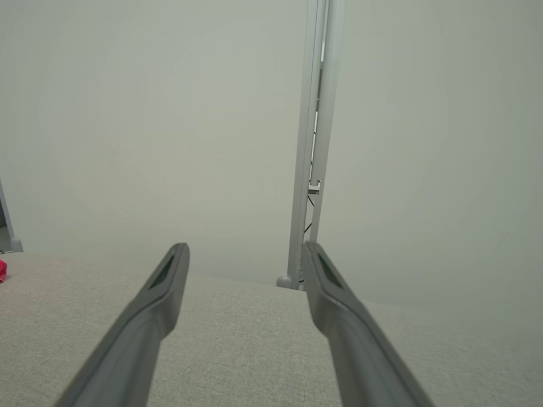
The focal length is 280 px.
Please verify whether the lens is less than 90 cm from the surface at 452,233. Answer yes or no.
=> Yes
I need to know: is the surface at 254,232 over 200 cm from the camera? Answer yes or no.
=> No
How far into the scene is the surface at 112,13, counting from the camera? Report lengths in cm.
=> 65.3
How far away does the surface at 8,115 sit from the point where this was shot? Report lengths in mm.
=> 752
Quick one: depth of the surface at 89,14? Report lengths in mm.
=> 660
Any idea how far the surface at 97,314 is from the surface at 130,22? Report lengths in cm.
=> 66.8
